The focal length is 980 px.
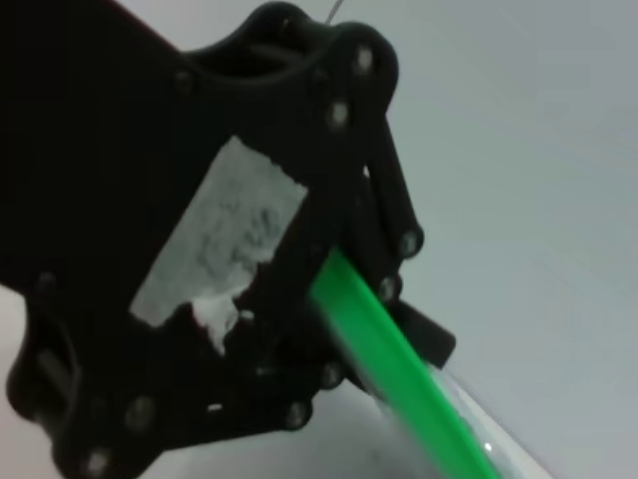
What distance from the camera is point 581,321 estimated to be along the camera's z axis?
1.506 feet

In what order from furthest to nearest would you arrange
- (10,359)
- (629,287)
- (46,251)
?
(629,287) > (10,359) > (46,251)

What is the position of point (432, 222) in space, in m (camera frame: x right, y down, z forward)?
(0.059, -0.009, 0.509)

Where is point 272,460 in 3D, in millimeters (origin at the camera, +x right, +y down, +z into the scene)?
(-15, 73, 331)

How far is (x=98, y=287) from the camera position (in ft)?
0.35

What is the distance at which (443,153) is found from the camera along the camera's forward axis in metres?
0.51

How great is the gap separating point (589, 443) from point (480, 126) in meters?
0.16

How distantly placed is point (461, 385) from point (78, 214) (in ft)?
1.36

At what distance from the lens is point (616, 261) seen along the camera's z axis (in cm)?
44.9

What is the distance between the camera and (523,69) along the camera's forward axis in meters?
0.48

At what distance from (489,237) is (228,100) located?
0.40 meters

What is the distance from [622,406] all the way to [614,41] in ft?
0.54

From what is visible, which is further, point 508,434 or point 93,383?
point 508,434

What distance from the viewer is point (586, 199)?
1.502 ft

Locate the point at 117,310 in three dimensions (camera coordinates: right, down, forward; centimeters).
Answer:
(-2.2, 0.8, 10.9)

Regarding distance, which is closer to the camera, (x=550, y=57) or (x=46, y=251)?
(x=46, y=251)

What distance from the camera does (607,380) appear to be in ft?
1.48

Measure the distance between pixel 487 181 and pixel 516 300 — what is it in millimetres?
61

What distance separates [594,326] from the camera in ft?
1.49

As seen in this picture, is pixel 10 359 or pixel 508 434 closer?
pixel 10 359

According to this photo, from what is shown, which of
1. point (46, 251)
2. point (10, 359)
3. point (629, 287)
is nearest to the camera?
point (46, 251)

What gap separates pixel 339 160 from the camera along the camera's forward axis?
115 mm
